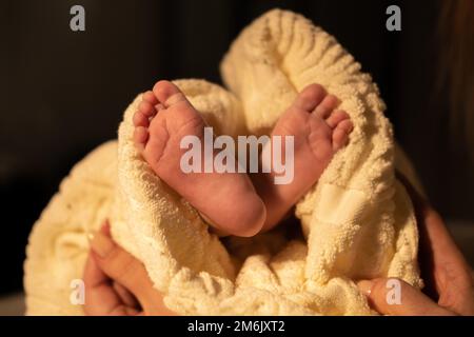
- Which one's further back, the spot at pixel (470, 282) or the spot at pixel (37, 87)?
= spot at pixel (37, 87)
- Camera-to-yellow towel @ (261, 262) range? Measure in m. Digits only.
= 0.426
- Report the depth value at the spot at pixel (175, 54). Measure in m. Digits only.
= 0.515
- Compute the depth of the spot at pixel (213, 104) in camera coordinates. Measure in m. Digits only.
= 0.443
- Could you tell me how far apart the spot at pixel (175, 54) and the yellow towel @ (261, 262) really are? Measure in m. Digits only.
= 0.148
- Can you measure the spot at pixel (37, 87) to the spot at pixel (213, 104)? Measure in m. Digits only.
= 0.124
